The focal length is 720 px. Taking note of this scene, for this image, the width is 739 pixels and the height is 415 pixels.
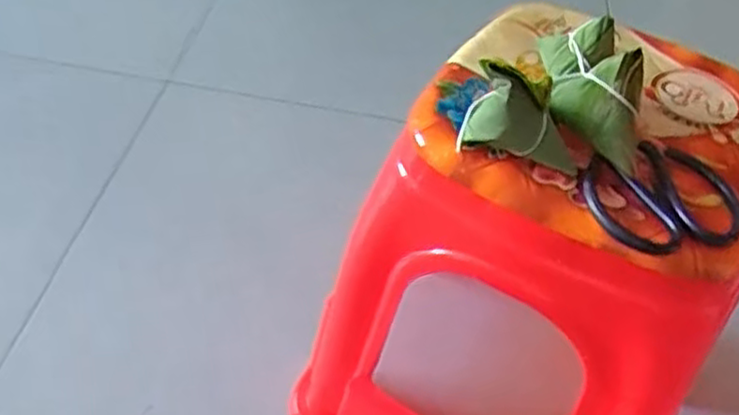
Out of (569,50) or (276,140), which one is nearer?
(569,50)

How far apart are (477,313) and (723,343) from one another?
462 mm

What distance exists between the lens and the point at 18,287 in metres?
1.207

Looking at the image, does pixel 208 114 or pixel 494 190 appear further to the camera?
pixel 208 114

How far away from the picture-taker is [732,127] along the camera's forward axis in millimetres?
601

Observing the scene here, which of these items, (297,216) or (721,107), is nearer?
(721,107)

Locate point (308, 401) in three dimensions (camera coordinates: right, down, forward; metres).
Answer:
(-0.074, 0.234, 0.875)

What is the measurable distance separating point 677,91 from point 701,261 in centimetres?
19.1

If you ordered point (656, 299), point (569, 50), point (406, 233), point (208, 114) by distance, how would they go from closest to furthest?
point (656, 299), point (569, 50), point (406, 233), point (208, 114)

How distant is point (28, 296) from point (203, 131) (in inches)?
16.27

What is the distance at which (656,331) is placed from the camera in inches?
20.65

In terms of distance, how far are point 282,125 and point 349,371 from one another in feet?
2.173

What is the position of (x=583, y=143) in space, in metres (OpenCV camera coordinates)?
(0.158, -0.047, 0.540)

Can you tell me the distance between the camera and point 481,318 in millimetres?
919

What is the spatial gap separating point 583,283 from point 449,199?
11.6cm

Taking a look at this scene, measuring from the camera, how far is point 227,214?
55.36 inches

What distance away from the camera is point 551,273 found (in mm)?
539

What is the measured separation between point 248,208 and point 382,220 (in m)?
0.796

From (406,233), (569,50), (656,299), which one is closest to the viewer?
(656,299)

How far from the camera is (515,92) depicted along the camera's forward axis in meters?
0.515

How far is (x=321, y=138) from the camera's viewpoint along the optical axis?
4.416 ft

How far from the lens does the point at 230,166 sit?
1349 mm

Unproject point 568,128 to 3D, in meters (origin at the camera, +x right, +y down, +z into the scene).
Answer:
(0.146, -0.058, 0.538)
